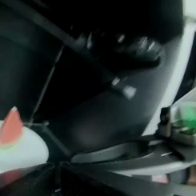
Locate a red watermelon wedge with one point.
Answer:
(11,125)

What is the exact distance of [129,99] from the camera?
262 millimetres

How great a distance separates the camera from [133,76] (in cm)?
25.8

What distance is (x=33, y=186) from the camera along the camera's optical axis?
0.058m

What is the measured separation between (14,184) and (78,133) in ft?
0.851

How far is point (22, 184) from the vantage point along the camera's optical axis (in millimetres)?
54

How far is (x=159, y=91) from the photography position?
0.237m

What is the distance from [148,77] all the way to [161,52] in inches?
2.16

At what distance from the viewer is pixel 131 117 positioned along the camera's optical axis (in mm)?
257

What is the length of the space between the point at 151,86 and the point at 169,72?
44 mm

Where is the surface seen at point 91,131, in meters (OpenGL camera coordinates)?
(-0.013, -0.082, -0.293)

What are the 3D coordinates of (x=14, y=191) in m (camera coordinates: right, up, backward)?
(-0.042, -0.053, -0.045)

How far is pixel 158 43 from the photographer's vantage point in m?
0.233

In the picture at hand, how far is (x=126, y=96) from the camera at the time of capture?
0.264m
